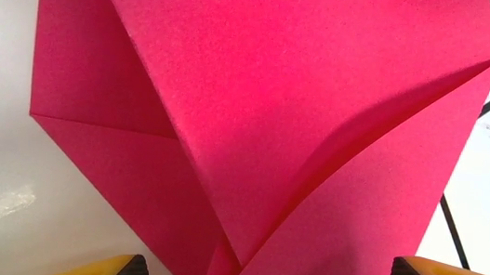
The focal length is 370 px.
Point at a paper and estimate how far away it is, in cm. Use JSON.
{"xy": [267, 83], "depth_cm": 7.9}
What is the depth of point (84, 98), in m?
0.093
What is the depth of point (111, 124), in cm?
9.4
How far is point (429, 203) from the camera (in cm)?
9.9
